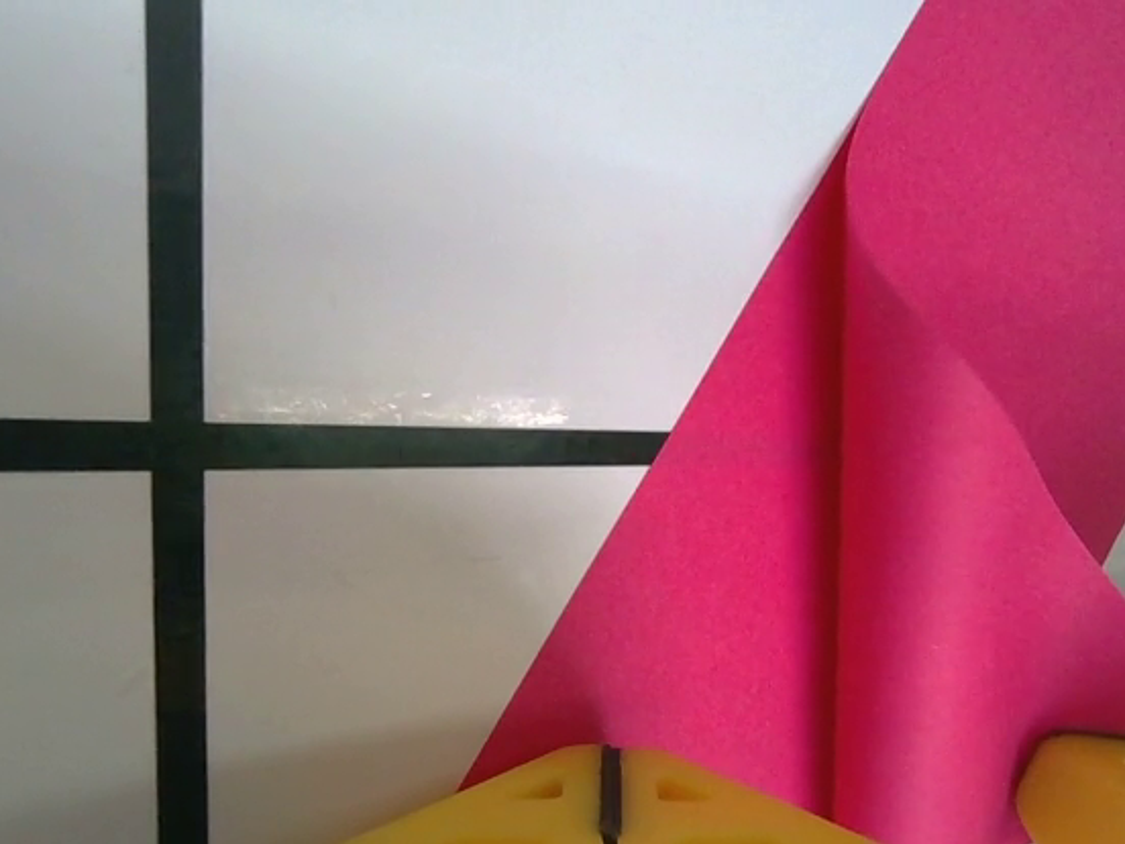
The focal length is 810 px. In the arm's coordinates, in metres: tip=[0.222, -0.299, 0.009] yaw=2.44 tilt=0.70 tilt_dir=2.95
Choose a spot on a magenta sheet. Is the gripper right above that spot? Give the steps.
Magenta sheet: pixel (844, 602)
Spot straight below the gripper: (598, 778)
Error right in the image ≈ 0.040 m
Error up in the image ≈ 0.017 m
Image right, in the arm's axes = (cos(yaw), sin(yaw)) = (cos(2.44), sin(2.44)) = (-0.764, 0.645)
Image up, in the arm's axes = (-sin(yaw), cos(yaw)) = (-0.645, -0.764)
Move = error right × image right + error up × image up = 0.040 × (-0.764, 0.645) + 0.017 × (-0.645, -0.764) = (-0.042, 0.013) m
Target = tip + move = (0.222, -0.299) + (-0.042, 0.013) = (0.180, -0.286) m
Length of the move = √((-0.042)² + 0.013²) = 0.044 m
Lined up (within 0.02 m)? 0.044 ≥ 0.02, so no
